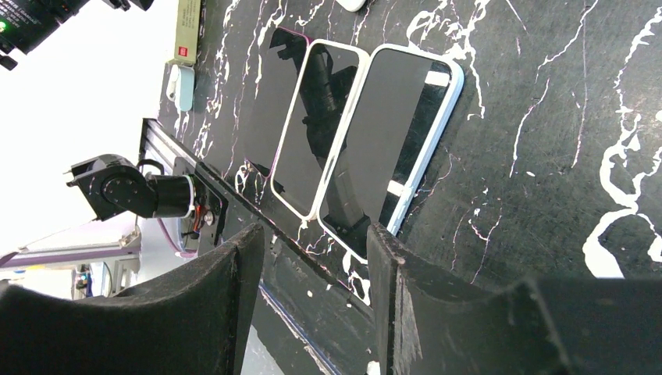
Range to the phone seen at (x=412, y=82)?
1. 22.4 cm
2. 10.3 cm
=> 1
